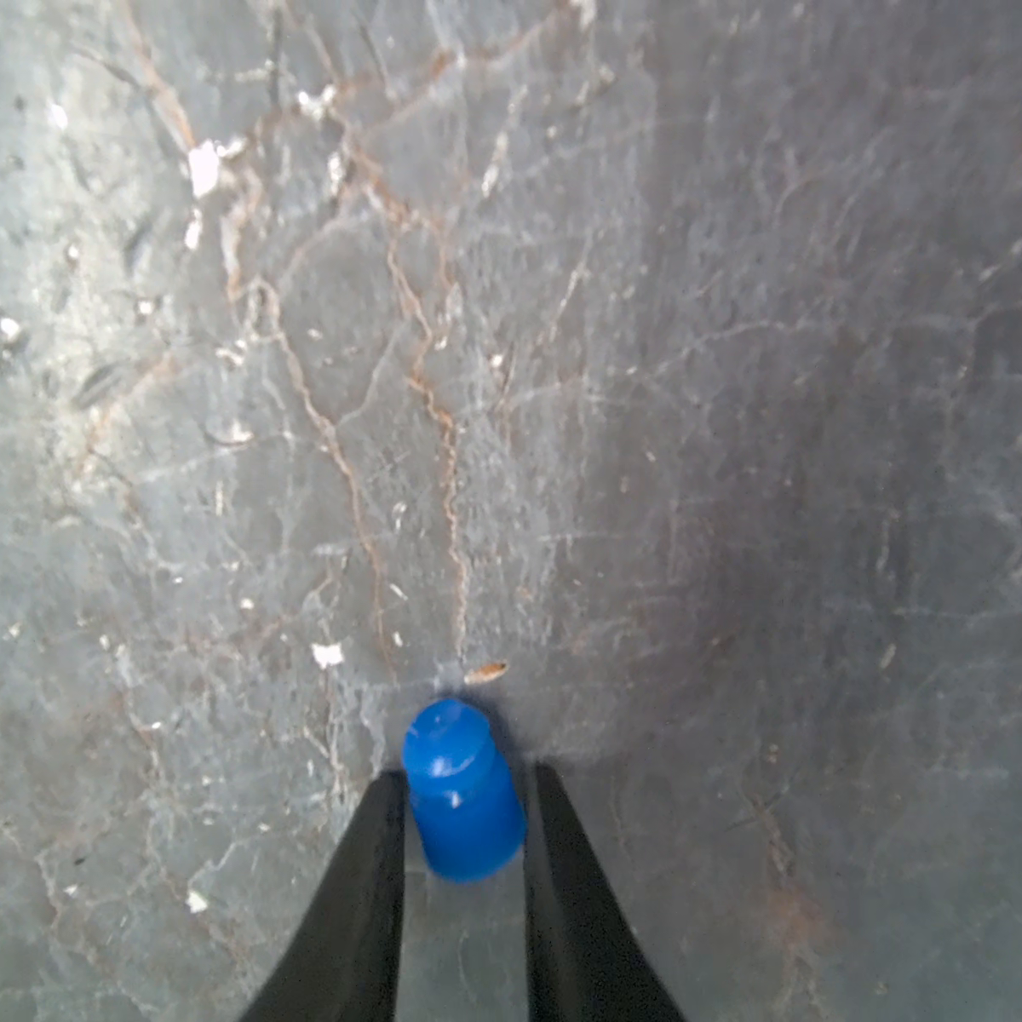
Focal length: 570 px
Input: Before I go further, how long is the loose stopper at x=462, y=810?
Output: Probably 2.7 cm.
Input: Give your best guess for how wide the loose stopper at x=462, y=810 is.
Output: I'd put it at 1.7 cm.
Input: Please report the distance between the lens and the loose stopper at x=462, y=810.
Output: It's 8.7 cm away.
